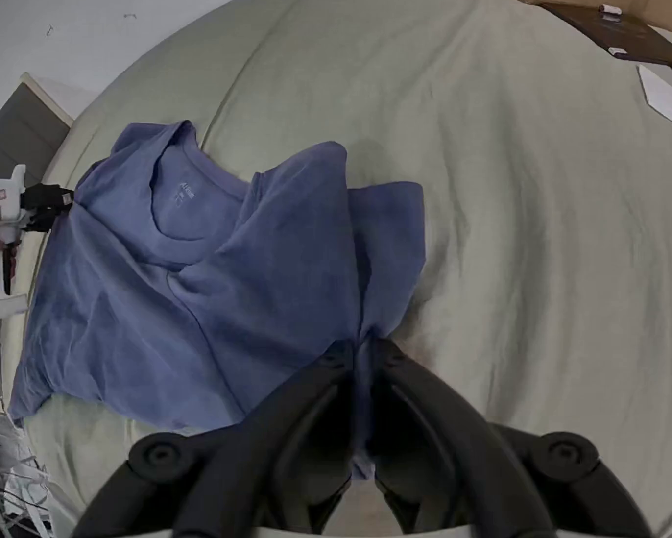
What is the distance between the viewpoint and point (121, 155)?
27.3 centimetres

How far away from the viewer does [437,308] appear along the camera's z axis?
13.2cm

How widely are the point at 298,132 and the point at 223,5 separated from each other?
80.8cm

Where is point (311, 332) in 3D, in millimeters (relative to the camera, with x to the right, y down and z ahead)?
(-13, 34, 144)

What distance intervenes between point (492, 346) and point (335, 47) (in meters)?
0.309

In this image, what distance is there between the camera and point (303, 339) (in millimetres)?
145

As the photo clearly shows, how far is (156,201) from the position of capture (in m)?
0.226

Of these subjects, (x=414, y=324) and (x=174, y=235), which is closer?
(x=414, y=324)

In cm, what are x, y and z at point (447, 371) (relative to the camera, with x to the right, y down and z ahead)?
(5.2, 5.1, 12.2)

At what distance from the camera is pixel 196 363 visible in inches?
6.24

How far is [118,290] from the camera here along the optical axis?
7.75 inches

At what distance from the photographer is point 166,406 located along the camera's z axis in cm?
16.4

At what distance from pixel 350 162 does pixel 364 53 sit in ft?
0.480

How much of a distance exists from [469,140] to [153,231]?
0.869 ft

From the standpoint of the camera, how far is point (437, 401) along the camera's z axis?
0.069 meters

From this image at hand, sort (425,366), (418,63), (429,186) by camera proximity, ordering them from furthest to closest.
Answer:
(418,63)
(429,186)
(425,366)

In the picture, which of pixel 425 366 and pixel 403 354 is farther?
pixel 425 366

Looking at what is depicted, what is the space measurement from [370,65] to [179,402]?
1.022ft

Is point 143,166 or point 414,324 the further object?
point 143,166

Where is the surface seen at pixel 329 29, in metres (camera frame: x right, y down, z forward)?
(-0.015, -0.292, 0.256)

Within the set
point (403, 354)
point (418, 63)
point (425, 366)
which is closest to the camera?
point (403, 354)

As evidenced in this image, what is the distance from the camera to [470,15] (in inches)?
7.88

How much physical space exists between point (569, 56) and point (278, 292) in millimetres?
334
